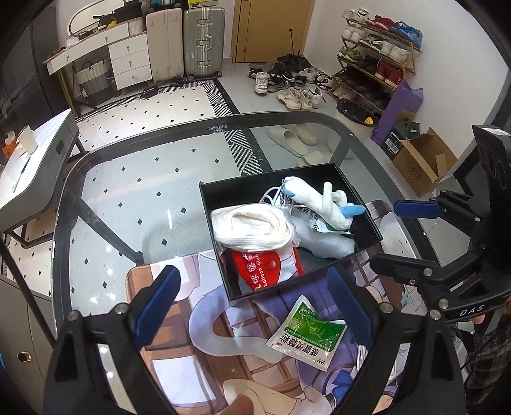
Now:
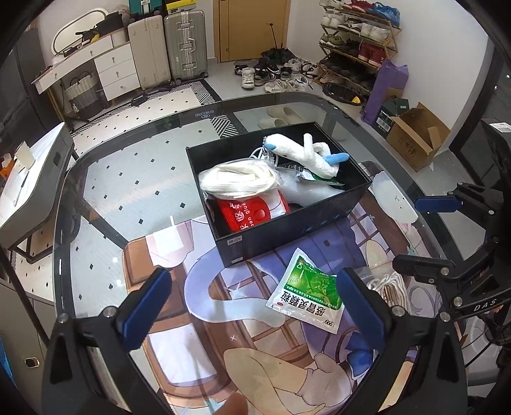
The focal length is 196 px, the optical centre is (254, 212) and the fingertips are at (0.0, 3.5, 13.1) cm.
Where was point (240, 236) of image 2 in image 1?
[252, 295]
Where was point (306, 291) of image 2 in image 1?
[304, 335]
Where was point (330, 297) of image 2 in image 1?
[324, 340]
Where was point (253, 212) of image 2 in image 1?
[265, 263]
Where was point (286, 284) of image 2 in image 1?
[286, 327]
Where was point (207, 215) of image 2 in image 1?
[219, 264]
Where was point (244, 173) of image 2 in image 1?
[259, 221]
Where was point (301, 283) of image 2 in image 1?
[300, 328]
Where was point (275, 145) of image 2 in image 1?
[294, 193]
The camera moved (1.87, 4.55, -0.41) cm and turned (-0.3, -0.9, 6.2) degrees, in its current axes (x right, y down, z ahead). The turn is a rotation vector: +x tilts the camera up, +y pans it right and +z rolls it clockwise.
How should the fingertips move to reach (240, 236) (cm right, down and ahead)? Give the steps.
Same point in image 1: (252, 295)
Lens distortion: too large to triangulate
Depth ≈ 15.0 cm
Right of the camera = (x - centre x) * depth / focal length = (240 - 254) * 15.0 / 196 = -1.1 cm
Down from the camera = (y - centre y) * depth / focal length = (236 - 212) * 15.0 / 196 = 1.8 cm
Offset = (right, down, depth) - fingertips = (-1.1, 1.8, 15.0) - (0.0, 3.5, 13.1) = (-1.1, -1.7, 1.9) cm
Between the fingers? no
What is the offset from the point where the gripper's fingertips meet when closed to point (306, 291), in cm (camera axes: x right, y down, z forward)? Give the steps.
Same point in image 1: (304, 335)
Lens distortion: too large to triangulate
Depth ≈ 18.2 cm
Right of the camera ≈ 5.3 cm
Down from the camera ≈ 8.0 cm
Offset = (right, down, depth) - fingertips = (5.3, 8.0, 18.2) - (0.0, 3.5, 13.1) = (5.3, 4.5, 5.1) cm
Between the fingers? no
